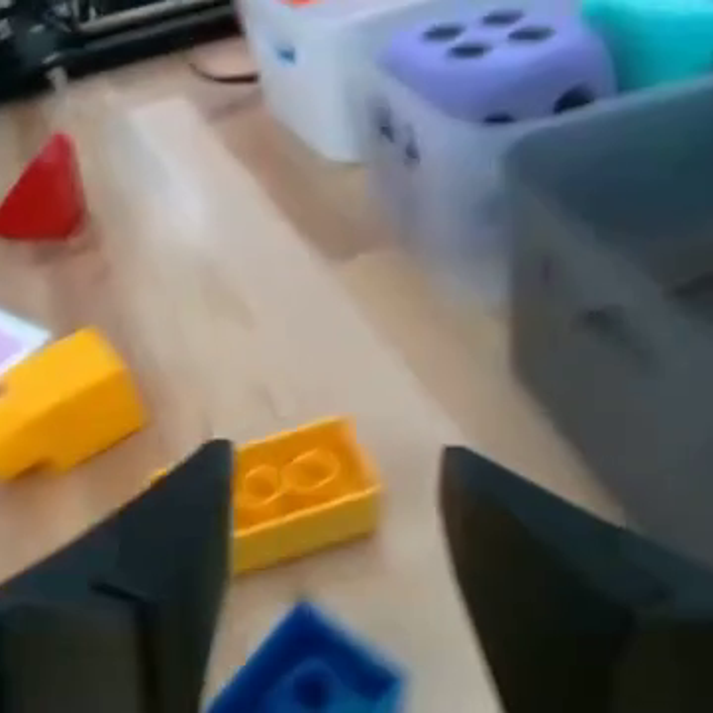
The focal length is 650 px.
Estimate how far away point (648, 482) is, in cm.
17.1
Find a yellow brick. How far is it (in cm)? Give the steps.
Pixel: (64, 408)
Edge pixels: (22, 362), (76, 464)
Apparent span = √((76 - 22)² + (464 - 362)²) = 115 px
Physical span ≈ 4.2 cm
Depth = focal length · physical span / apparent span = 650 · 4.2 / 115 = 23.7 cm
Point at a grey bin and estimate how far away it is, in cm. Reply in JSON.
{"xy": [710, 199], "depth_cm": 24.1}
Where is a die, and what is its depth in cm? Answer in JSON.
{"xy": [676, 40], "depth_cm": 24.7}
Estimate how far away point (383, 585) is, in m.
0.188
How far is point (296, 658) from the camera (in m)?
0.159
